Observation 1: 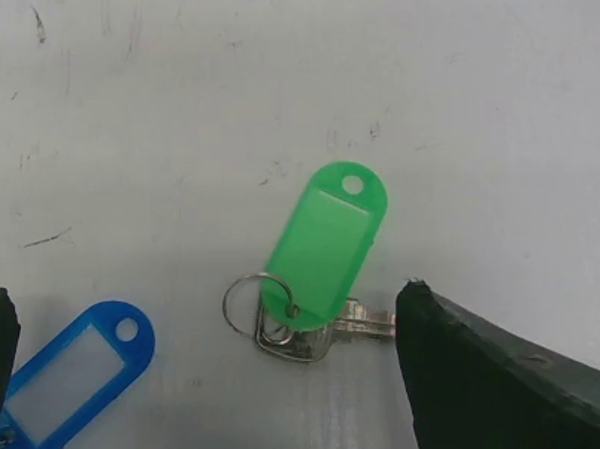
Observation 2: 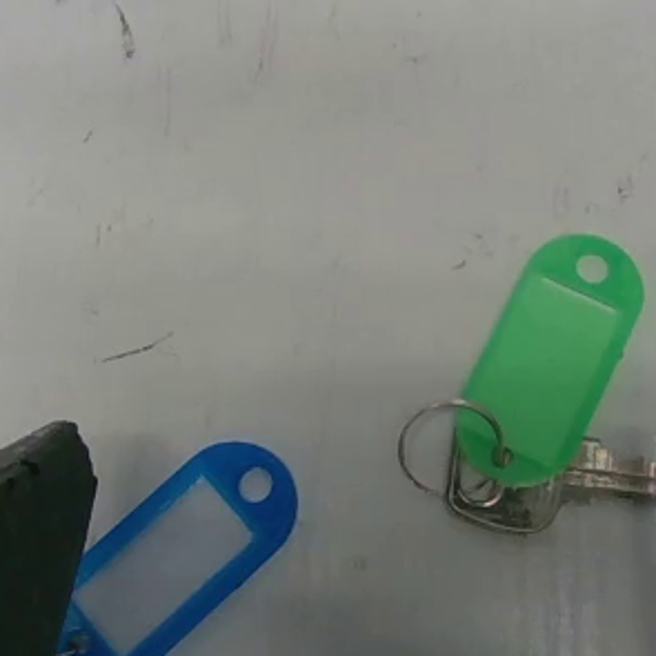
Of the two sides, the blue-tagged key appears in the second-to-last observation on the left.
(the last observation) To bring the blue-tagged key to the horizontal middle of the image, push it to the right.
